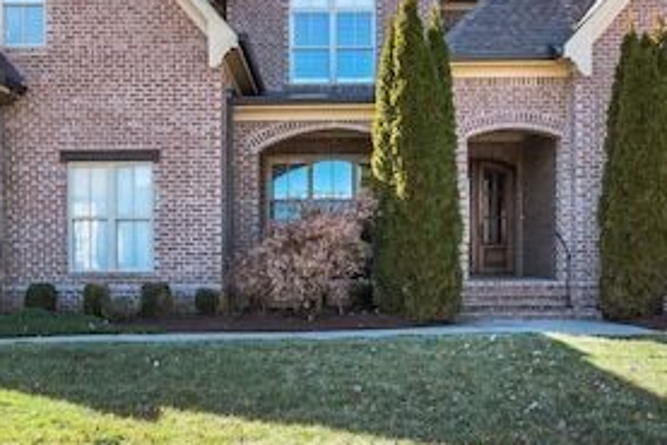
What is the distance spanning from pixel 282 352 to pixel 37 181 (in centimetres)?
698

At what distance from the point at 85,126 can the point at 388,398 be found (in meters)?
8.90

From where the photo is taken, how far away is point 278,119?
49.9ft

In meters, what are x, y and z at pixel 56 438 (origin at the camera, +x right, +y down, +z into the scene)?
(-2.14, 1.68, 6.21)

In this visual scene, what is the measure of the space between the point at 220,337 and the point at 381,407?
13.8ft

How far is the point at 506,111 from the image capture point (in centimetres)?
1460

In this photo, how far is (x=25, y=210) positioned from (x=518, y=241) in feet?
32.8

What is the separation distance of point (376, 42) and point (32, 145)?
7465 mm

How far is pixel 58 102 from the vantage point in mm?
14093

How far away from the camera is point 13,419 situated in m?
6.71

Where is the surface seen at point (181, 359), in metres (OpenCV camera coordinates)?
(-1.66, 1.51, 8.83)

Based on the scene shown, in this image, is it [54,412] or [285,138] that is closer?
[54,412]

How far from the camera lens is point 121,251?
14064 millimetres

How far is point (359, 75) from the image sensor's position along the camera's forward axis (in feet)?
57.4

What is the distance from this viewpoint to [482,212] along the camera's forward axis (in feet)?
58.4

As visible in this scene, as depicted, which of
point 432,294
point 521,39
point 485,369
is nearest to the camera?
point 485,369

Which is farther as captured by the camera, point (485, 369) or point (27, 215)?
point (27, 215)

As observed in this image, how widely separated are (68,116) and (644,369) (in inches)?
403

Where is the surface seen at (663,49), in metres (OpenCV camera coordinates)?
(5.28, -2.77, 13.25)

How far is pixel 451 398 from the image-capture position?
7.29 metres

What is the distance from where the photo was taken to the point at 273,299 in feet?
41.9

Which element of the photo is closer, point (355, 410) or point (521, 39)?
point (355, 410)

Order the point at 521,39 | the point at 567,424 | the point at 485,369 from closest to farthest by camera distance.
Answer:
the point at 567,424
the point at 485,369
the point at 521,39
